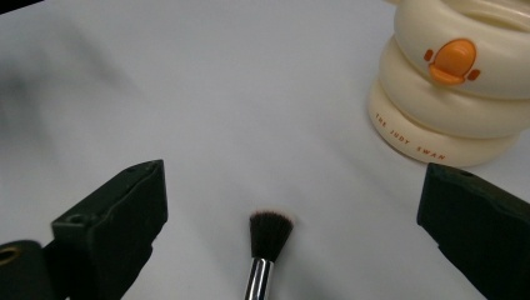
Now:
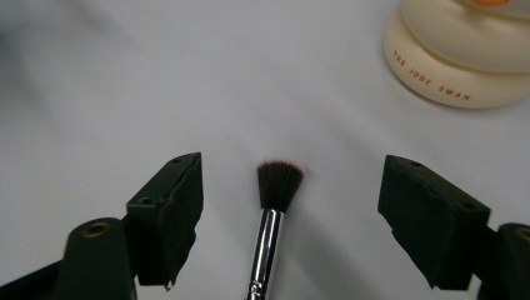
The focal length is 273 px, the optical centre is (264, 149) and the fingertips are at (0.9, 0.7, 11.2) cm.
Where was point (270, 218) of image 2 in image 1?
[260, 268]
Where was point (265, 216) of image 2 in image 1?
[255, 265]
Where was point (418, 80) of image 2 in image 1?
[398, 140]
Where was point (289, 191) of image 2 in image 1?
[279, 241]
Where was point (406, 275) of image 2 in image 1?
out of view
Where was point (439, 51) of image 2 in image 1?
[415, 117]
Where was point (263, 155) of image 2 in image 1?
[255, 206]
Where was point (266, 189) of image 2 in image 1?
[258, 238]
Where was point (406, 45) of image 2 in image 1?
[387, 110]
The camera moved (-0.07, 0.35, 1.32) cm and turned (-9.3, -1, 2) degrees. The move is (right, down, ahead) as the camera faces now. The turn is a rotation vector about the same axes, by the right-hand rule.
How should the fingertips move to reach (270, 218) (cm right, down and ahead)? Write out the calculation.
In image 1: (260, 268)
Lens distortion: small
With the camera's turn undone = (260, 268) rotated by (9.3, 1, -2) degrees = (268, 218)
Disparity in x = 268 - 270 = -2 px, too small to triangulate
Estimated depth: about 14.9 cm
Right of the camera = (x - centre x) * depth / focal length = (270 - 264) * 14.9 / 273 = 0.3 cm
Down from the camera = (y - centre y) * depth / focal length = (218 - 149) * 14.9 / 273 = 3.8 cm
From the fingertips = (right, down, depth) - fingertips = (0.3, 3.8, 14.9) - (0.9, 0.7, 11.2) = (-0.6, 3.1, 3.7) cm
Would the fingertips close on that exact spot? no
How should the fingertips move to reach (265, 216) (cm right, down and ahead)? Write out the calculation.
In image 1: (255, 265)
Lens distortion: small
With the camera's turn undone = (255, 265) rotated by (9.3, 1, -2) degrees = (263, 216)
Disparity in x = 263 - 265 = -2 px, too small to triangulate
Estimated depth: about 15.0 cm
Right of the camera = (x - centre x) * depth / focal length = (265 - 264) * 15.0 / 273 = 0.1 cm
Down from the camera = (y - centre y) * depth / focal length = (216 - 149) * 15.0 / 273 = 3.7 cm
From the fingertips = (right, down, depth) - fingertips = (0.1, 3.7, 15.0) - (0.9, 0.7, 11.2) = (-0.8, 3.0, 3.8) cm
Would the fingertips close on that exact spot? no
